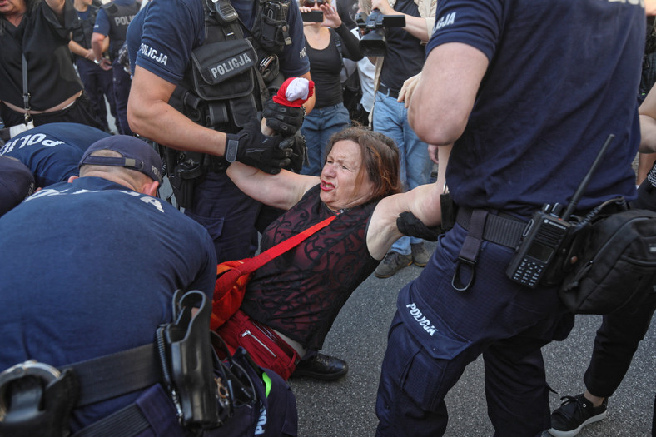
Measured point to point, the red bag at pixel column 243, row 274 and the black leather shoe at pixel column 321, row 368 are 55 cm apart.
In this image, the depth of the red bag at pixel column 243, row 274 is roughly 171 cm.
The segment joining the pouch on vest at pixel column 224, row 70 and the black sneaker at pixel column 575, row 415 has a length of 132 cm.
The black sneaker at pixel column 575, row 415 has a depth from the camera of 187 cm.
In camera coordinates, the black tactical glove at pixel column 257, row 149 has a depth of 187 cm.
